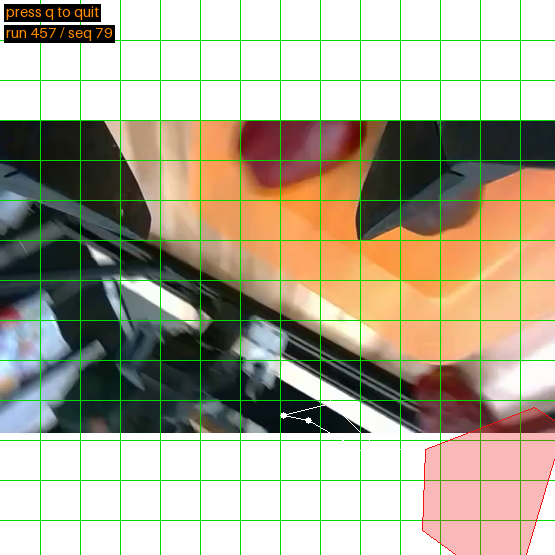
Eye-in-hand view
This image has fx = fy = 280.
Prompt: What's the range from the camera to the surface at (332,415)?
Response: The depth of the surface at (332,415) is 125.7 centimetres.

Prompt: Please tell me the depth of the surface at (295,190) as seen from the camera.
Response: The distance from the camera to the surface at (295,190) is 26.6 centimetres.

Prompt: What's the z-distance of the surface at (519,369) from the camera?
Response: From the lens, the surface at (519,369) is about 26.8 centimetres away.

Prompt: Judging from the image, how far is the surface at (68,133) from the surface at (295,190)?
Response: A straight line from the surface at (68,133) to the surface at (295,190) would be 21.3 centimetres long.

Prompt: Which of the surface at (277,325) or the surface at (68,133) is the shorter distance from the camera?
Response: Between the surface at (277,325) and the surface at (68,133), the lens is nearest to the surface at (68,133).

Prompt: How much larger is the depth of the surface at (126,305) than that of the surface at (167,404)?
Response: The depth of the surface at (126,305) exceeds that of the surface at (167,404) by 272.9 centimetres.

